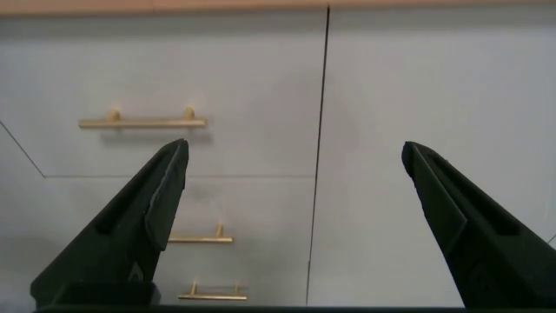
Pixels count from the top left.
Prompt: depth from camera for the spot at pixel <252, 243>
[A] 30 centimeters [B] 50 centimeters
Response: [B]

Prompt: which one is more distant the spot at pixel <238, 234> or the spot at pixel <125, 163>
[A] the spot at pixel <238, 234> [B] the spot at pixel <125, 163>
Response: [A]

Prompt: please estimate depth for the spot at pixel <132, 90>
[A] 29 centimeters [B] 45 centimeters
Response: [A]

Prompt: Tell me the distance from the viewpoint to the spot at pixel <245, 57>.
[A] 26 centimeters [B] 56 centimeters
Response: [A]

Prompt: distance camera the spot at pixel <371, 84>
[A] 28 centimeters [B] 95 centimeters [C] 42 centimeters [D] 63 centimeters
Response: [A]

